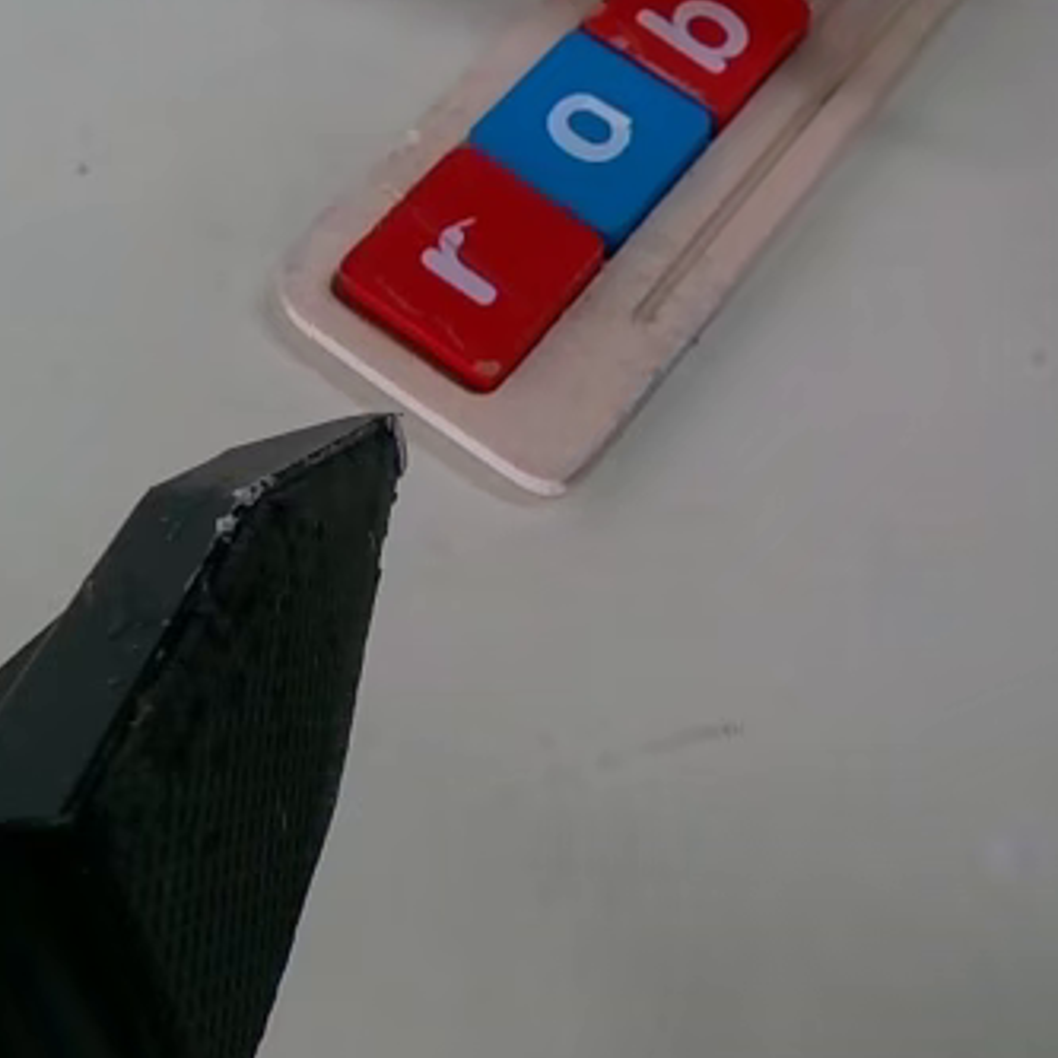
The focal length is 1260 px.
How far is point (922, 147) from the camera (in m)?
0.23
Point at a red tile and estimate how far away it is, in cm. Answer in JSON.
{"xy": [468, 271], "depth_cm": 19.4}
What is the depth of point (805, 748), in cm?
17.7
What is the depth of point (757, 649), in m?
0.18
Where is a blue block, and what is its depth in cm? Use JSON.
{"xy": [586, 128], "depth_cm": 20.9}
